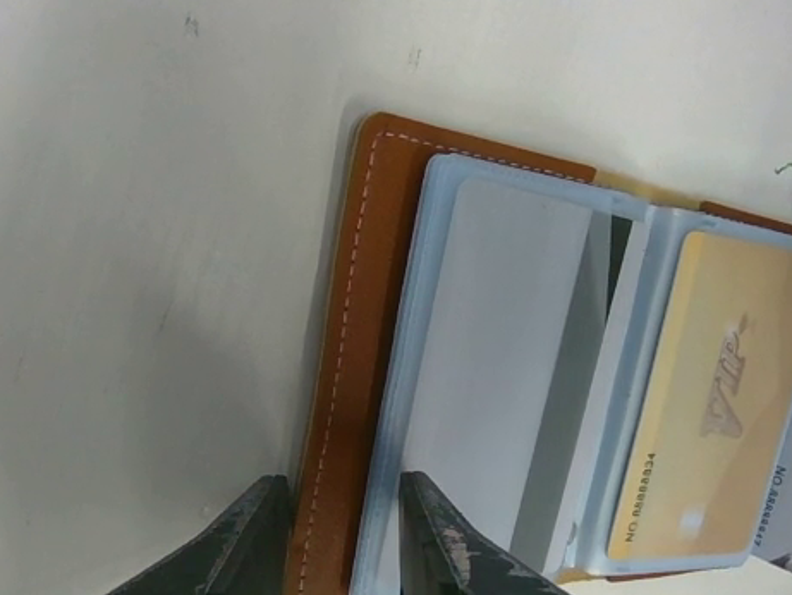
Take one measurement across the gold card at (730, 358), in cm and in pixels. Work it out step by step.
Real span ≈ 8.2 cm
Opposite edges: (680, 558), (760, 243)
Span in the image = √((760 - 680)² + (558 - 243)²) = 325 px
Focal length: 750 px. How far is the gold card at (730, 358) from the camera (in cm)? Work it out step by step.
Depth = focal length × real span / span in the image = 750 × 8.2 / 325 = 18.9 cm
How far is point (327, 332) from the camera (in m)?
0.137
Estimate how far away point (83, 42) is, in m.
0.110
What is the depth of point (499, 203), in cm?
14.1
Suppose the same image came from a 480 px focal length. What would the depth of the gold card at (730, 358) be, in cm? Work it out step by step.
Depth = focal length × real span / span in the image = 480 × 8.2 / 325 = 12.1 cm
